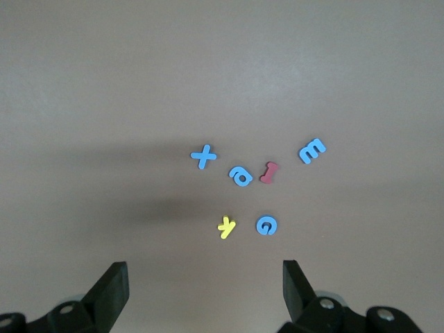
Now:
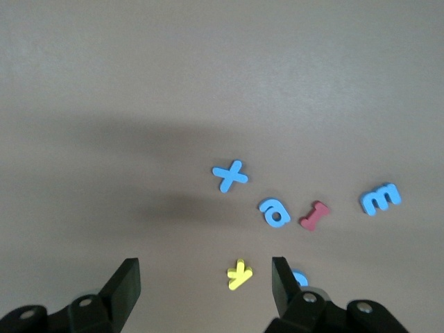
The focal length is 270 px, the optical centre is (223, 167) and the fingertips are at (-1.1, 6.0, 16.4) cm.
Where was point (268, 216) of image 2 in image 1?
[237, 179]
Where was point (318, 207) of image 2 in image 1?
[270, 166]
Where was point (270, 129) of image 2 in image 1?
[224, 118]
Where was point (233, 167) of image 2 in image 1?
[204, 149]
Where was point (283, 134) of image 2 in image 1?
[234, 120]
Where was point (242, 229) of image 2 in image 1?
[221, 193]
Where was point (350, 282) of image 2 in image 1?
[305, 216]
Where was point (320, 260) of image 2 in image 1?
[281, 204]
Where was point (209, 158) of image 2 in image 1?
[186, 147]
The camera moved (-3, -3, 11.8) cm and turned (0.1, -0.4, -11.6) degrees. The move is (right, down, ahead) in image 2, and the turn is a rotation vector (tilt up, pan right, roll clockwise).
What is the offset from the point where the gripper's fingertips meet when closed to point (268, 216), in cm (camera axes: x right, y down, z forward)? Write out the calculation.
Same point in image 1: (237, 179)
Lens distortion: small
With the camera's turn undone = (237, 179) rotated by (-0.1, 0.4, 11.6) degrees = (236, 182)
Parallax in y = 182 - 216 = -34 px
Pixels from centre = 182 - 167 = 15 px
Depth = (focal length × move down - pixels from centre × move ahead) / parallax = (270 × (-3) - 15 × 11.8) / (-34) = (-810 - 177) / (-34) = -987 / (-34) = 29.0 cm
Right of the camera = (x - centre x) × depth / focal length = (268 - 223) × 29.0 / 270 = 4.8 cm
Down from the camera = (y - centre y) × depth / focal length = (216 - 167) × 29.0 / 270 = 5.3 cm
From the fingertips = (right, down, depth) - fingertips = (4.8, 5.3, 29.0) - (-1.1, 6.0, 16.4) = (5.9, -0.7, 12.6) cm
Between the fingers? no
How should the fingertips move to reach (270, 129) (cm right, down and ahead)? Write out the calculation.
Same point in image 1: (224, 118)
Lens distortion: small
With the camera's turn undone = (224, 118) rotated by (-0.1, 0.4, 11.6) degrees = (236, 120)
Parallax in x = 236 - 270 = -34 px
Pixels from centre = 236 - 223 = 13 px
Depth = (focal length × move right - pixels from centre × move ahead) / parallax = (270 × (-3) - 13 × 11.8) / (-34) = (-810 - 153.4) / (-34) = -963.4 / (-34) = 28.3 cm
Right of the camera = (x - centre x) × depth / focal length = (270 - 223) × 28.3 / 270 = 4.9 cm
Down from the camera = (y - centre y) × depth / focal length = (129 - 167) × 28.3 / 270 = -4.0 cm
From the fingertips = (right, down, depth) - fingertips = (4.9, -4.0, 28.3) - (-1.1, 6.0, 16.4) = (6.0, -10.0, 11.9) cm
Between the fingers? no
